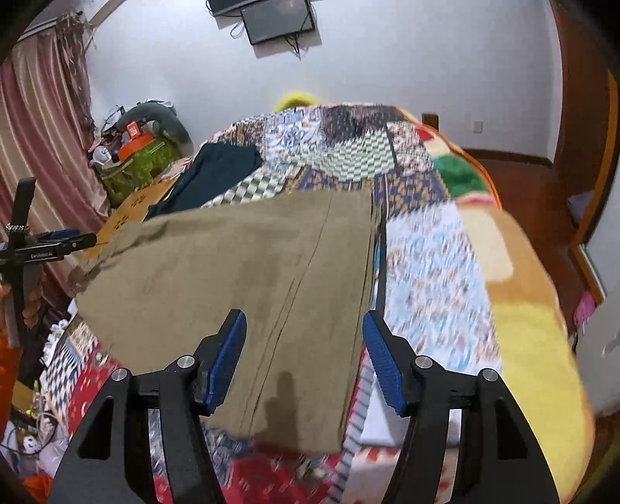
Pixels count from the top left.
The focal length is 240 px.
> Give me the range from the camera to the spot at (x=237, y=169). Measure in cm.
57.0 cm
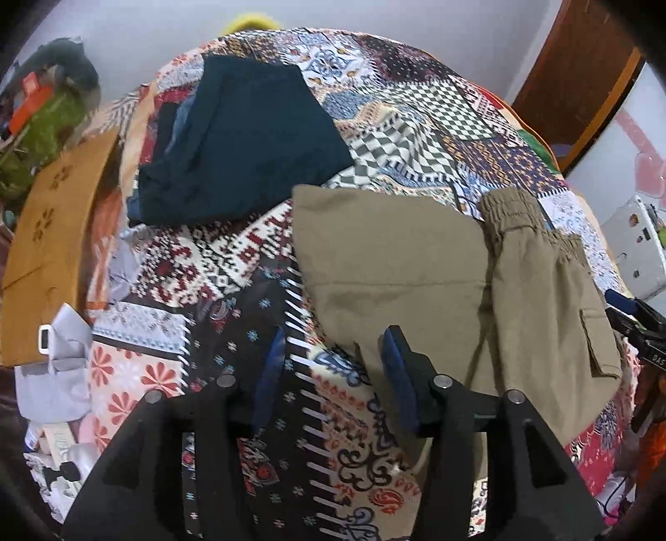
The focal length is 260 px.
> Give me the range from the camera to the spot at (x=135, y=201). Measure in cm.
22.3 cm
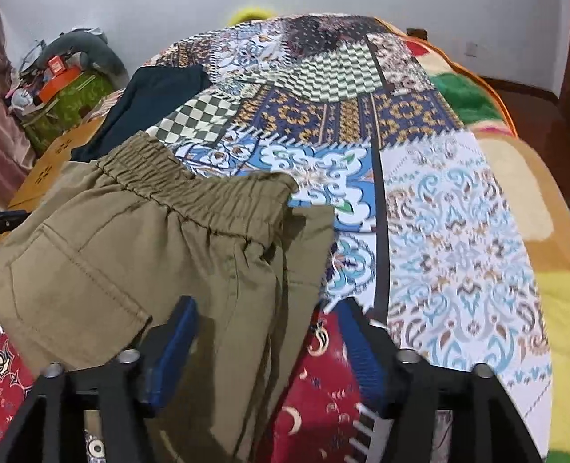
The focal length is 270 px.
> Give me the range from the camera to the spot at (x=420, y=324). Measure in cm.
13.9 cm
